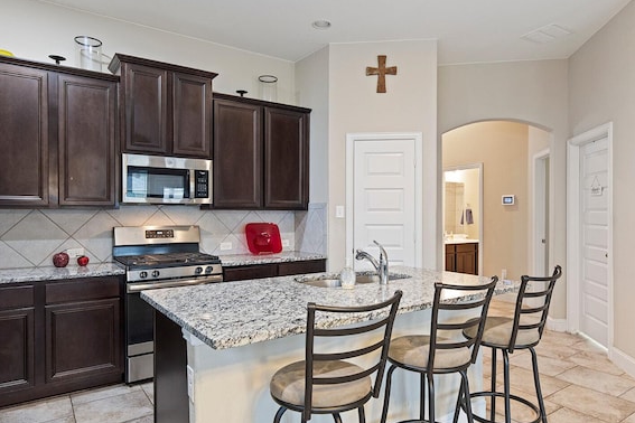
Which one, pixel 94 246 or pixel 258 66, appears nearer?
pixel 94 246

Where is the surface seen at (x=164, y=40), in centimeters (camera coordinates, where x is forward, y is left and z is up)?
(420, 149, 166)

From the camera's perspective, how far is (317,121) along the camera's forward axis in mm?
4619

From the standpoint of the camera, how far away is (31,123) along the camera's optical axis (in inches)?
127

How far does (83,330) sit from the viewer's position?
3.16 meters

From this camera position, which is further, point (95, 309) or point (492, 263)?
point (492, 263)

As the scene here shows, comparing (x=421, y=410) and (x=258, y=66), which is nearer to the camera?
(x=421, y=410)

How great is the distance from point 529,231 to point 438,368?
4.83m

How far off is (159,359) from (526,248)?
5571 millimetres

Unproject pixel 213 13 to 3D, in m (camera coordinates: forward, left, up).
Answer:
(3.83, 0.92, 1.75)

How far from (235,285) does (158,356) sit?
522mm

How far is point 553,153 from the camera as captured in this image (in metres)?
4.87

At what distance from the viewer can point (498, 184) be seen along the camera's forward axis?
6.62 metres

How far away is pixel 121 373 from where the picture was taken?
10.8 ft

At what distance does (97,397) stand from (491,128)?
628 cm

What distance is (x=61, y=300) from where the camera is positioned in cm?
308

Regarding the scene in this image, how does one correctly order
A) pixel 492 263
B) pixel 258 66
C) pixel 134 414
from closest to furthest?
1. pixel 134 414
2. pixel 258 66
3. pixel 492 263

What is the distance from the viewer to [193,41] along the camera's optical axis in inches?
172

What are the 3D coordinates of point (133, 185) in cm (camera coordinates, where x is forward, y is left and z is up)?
(360, 154, 22)

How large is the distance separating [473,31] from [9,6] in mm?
4033

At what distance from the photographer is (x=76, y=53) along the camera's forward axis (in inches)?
146

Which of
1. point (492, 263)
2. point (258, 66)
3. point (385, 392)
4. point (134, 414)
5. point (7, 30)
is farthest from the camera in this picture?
point (492, 263)

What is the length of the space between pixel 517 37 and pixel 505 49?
1.04 feet
